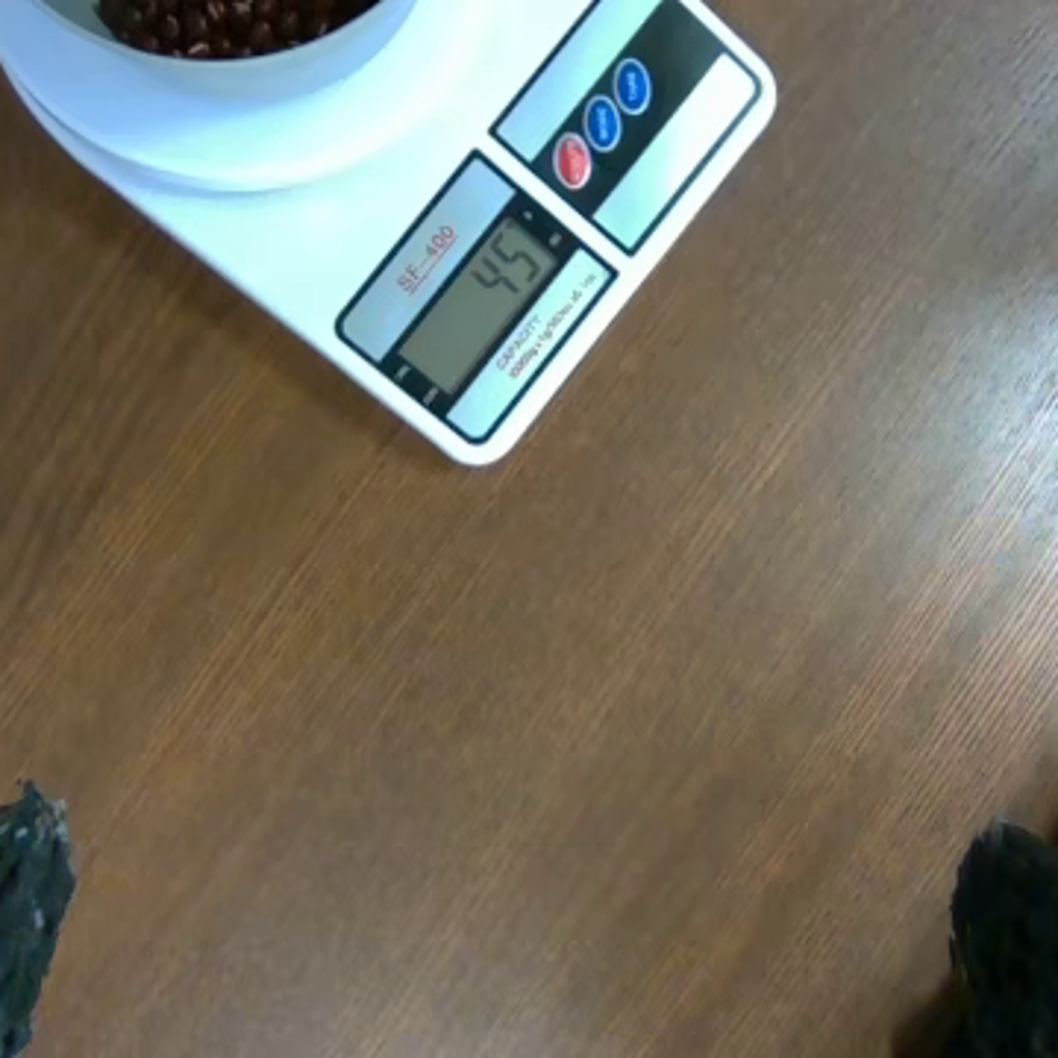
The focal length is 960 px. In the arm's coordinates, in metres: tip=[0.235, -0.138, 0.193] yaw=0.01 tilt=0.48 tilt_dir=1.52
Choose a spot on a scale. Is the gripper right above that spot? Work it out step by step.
Scale: at (451, 171)
Spot straight below the gripper: (500, 654)
Error right in the image: about -0.017 m
Error up in the image: about 0.142 m
Image right, in the arm's axes = (cos(yaw), sin(yaw)) = (cos(0.01), sin(0.01)) = (1.000, 0.010)
Image up, in the arm's axes = (-sin(yaw), cos(yaw)) = (-0.010, 1.000)
Move = error right * image right + error up * image up = -0.017 * (1.000, 0.010) + 0.142 * (-0.010, 1.000) = (-0.018, 0.142) m
Goal = tip + move = (0.235, -0.138) + (-0.018, 0.142) = (0.217, 0.004) m
Distance to move = sqrt((-0.018)^2 + 0.142^2) = 0.143 m
Lined up (within 0.02 m)? 0.143 >= 0.02, so no
